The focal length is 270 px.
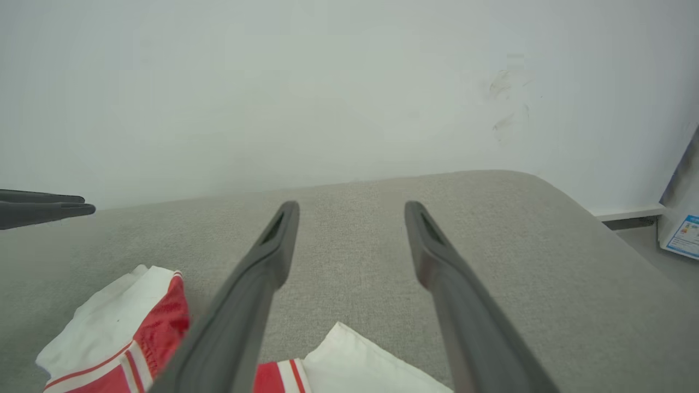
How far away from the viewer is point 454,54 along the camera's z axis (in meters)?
0.549

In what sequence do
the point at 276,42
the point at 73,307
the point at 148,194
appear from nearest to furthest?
the point at 73,307 → the point at 276,42 → the point at 148,194

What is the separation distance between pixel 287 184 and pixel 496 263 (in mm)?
521

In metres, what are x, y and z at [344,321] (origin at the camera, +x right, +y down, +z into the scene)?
(-0.003, 0.120, 0.247)

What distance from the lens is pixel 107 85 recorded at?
1.858ft

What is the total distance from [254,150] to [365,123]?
276 millimetres

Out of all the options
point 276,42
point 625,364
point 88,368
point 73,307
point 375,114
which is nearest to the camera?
point 625,364

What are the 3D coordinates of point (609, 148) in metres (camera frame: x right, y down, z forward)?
(0.678, -0.115, 0.662)

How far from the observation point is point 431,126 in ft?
2.044

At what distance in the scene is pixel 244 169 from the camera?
0.671 metres

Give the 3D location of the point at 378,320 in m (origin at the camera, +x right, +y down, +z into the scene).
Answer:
(0.028, 0.118, 0.246)

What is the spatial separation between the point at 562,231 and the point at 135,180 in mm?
904

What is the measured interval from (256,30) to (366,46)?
8.69 inches

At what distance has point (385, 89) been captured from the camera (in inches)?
22.87

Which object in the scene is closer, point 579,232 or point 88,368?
point 88,368

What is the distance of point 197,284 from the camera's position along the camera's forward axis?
0.303 meters

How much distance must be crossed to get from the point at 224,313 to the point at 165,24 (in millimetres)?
668

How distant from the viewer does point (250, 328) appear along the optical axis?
63 mm

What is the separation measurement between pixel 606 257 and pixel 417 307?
0.755ft

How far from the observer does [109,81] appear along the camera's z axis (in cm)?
56.2

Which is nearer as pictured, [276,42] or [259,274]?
[259,274]

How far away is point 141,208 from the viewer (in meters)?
0.509

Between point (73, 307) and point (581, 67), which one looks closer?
point (73, 307)
